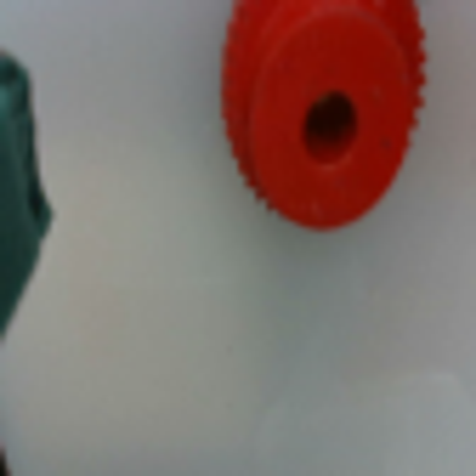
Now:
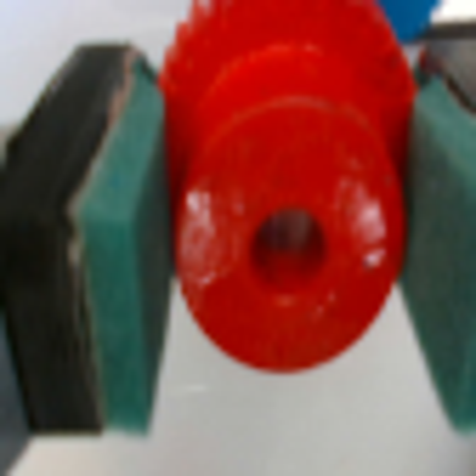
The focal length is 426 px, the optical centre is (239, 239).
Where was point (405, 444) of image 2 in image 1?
out of view
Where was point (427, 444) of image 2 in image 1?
out of view
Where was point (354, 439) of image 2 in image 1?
out of view
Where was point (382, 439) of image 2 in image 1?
out of view
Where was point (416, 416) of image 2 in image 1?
out of view
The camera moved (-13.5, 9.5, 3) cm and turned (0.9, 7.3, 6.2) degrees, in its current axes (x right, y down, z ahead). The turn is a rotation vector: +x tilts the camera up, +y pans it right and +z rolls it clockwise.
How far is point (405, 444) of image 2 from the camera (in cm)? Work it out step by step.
In image 1: out of view, so can't triangulate
Depth by eye ≈ 44.8 cm
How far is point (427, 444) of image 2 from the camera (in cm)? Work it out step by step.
In image 1: out of view, so can't triangulate
Depth by eye ≈ 44.8 cm
